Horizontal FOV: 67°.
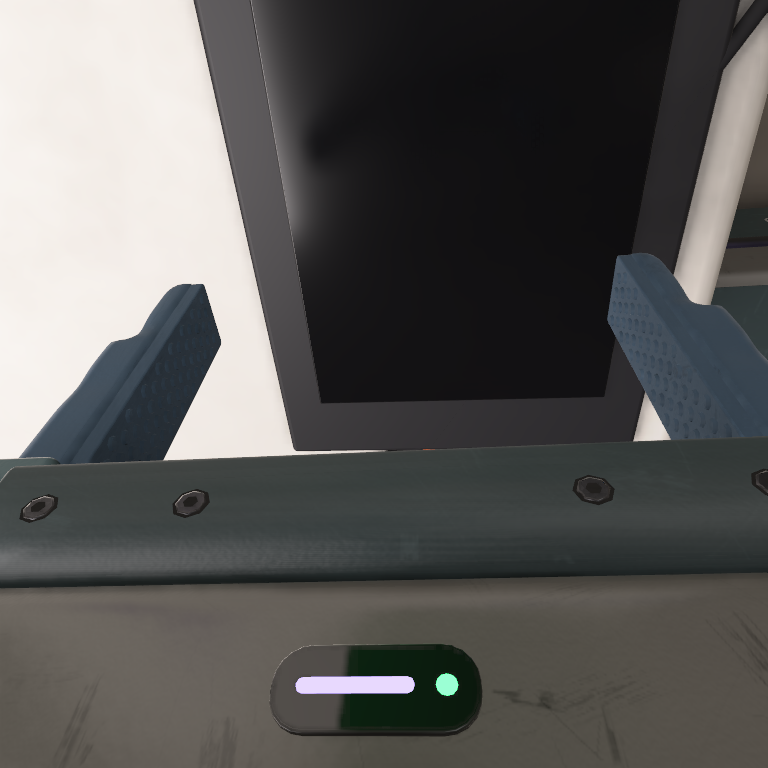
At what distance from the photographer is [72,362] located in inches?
11.64

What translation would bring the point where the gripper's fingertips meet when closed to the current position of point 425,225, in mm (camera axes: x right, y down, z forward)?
(11, -41, 73)

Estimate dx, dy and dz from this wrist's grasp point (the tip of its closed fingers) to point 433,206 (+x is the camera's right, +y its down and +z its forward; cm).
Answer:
(1.3, -4.7, 6.8)

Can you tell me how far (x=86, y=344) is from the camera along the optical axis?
28.9 cm

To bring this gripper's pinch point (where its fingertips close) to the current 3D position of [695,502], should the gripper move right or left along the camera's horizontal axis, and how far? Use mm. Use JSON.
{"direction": "right", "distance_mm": 30}

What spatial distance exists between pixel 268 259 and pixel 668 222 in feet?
0.54

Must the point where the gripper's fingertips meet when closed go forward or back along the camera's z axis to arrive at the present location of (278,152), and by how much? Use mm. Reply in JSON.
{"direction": "forward", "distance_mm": 59}

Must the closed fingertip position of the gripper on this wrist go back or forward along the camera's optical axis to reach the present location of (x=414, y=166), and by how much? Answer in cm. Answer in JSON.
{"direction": "forward", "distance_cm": 5.9}

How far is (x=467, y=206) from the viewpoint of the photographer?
9.03 inches

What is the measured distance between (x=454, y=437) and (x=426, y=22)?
0.611 ft

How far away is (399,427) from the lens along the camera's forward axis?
11.87 inches

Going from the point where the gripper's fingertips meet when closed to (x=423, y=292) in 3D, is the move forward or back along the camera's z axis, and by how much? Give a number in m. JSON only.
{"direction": "forward", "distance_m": 0.091}

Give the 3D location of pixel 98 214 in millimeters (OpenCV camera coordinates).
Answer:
(-122, -72, 248)

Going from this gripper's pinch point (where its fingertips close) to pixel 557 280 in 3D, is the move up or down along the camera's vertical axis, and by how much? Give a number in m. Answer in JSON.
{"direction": "up", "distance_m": 0.021}

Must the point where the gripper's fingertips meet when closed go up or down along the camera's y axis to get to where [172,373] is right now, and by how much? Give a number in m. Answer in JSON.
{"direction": "down", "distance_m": 0.021}

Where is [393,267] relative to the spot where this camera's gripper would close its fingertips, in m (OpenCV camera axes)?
(-0.002, -0.026, 0.085)

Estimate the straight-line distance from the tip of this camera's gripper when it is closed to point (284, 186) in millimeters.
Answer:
98

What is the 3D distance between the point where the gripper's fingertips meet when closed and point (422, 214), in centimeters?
8.4

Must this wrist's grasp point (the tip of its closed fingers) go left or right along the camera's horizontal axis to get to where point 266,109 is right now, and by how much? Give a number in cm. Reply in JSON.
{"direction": "left", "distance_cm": 5.0}

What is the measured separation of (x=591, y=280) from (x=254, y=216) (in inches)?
5.64
